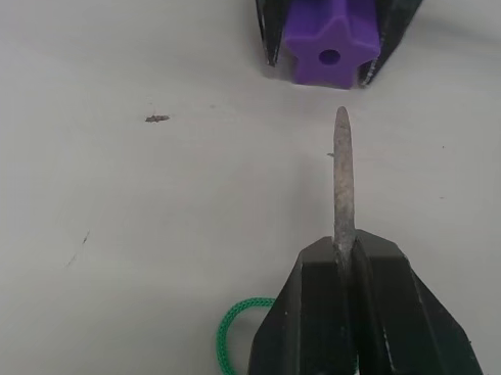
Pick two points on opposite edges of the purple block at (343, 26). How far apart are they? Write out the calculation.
Physical span ≈ 3.2 cm
Edges: (284, 35), (376, 22)
Span in the image = √((376 - 284)² + (35 - 22)²) = 93 px
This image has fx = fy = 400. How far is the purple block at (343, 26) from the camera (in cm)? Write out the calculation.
Depth = focal length × physical span / span in the image = 400 × 3.2 / 93 = 13.8 cm
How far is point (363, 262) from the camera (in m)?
0.08
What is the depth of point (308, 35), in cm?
12.9
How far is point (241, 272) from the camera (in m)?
0.12
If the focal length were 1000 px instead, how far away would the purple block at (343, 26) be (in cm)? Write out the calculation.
Depth = focal length × physical span / span in the image = 1000 × 3.2 / 93 = 34.4 cm
